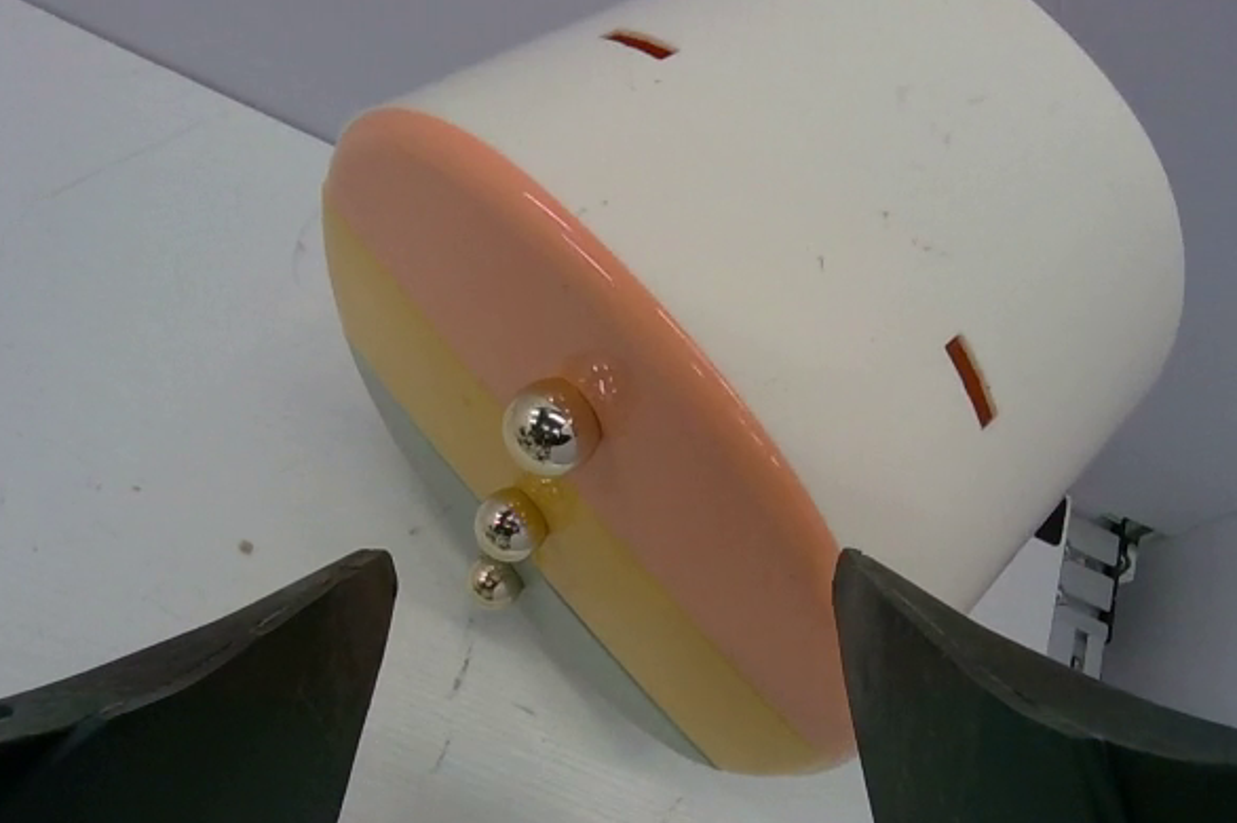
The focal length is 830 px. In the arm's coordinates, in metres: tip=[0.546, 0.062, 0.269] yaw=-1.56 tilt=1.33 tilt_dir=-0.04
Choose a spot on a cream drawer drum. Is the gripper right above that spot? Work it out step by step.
Cream drawer drum: pixel (858, 239)
Spot straight below the gripper: (512, 744)
Gap right in the picture: about 0.054 m
Gap up in the picture: about 0.082 m
Picture right, in the arm's axes = (cos(yaw), sin(yaw)) = (cos(-1.56), sin(-1.56)) = (0.011, -1.000)
Picture up, in the arm's axes = (-sin(yaw), cos(yaw)) = (1.000, 0.011)
Move = gap right * picture right + gap up * picture up = 0.054 * (0.011, -1.000) + 0.082 * (1.000, 0.011) = (0.083, -0.053) m
Goal = tip + move = (0.546, 0.062) + (0.083, -0.053) = (0.629, 0.009) m
Distance to move = sqrt(0.083^2 + (-0.053)^2) = 0.098 m
Lined up (within 0.02 m)? 0.098 >= 0.02, so no
